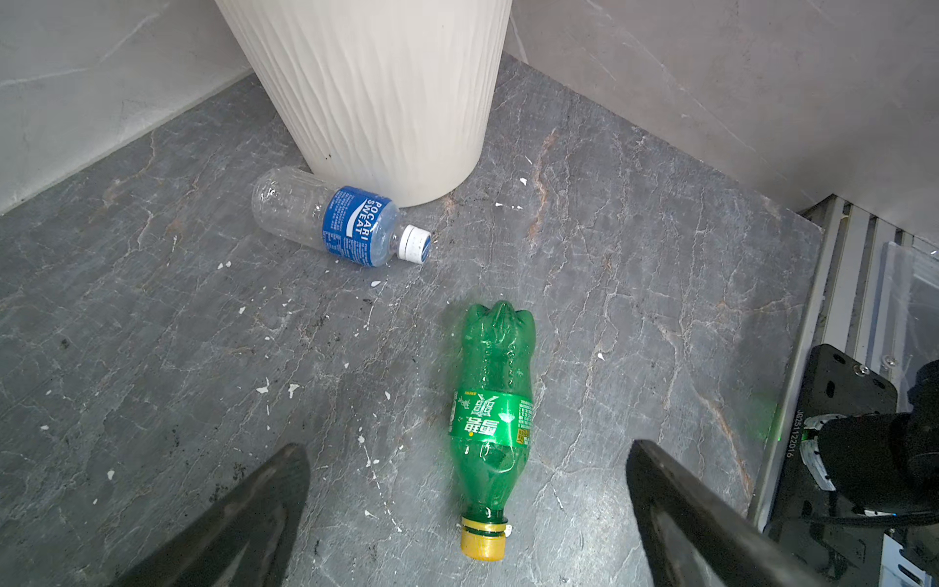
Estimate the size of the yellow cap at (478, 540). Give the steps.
True span ≈ 2.9 cm
Edges: (461, 538), (505, 543)
Span in pixels = √((505 - 461)² + (543 - 538)²) = 44 px
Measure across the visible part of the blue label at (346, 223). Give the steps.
True span ≈ 4.5 cm
Edges: (323, 217), (373, 230)
Span in pixels = √((373 - 323)² + (230 - 217)²) = 52 px
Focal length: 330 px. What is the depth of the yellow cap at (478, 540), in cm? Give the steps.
Depth = focal length · true span / span in pixels = 330 · 2.9 / 44 = 21.8 cm
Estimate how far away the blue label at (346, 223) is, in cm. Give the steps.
Depth = focal length · true span / span in pixels = 330 · 4.5 / 52 = 28.6 cm
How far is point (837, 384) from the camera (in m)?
0.302
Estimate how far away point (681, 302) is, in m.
0.341
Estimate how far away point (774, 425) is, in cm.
29.4
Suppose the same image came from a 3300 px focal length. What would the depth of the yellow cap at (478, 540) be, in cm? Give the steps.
Depth = focal length · true span / span in pixels = 3300 · 2.9 / 44 = 217.5 cm
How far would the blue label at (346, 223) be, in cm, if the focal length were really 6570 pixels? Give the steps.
Depth = focal length · true span / span in pixels = 6570 · 4.5 / 52 = 568.6 cm
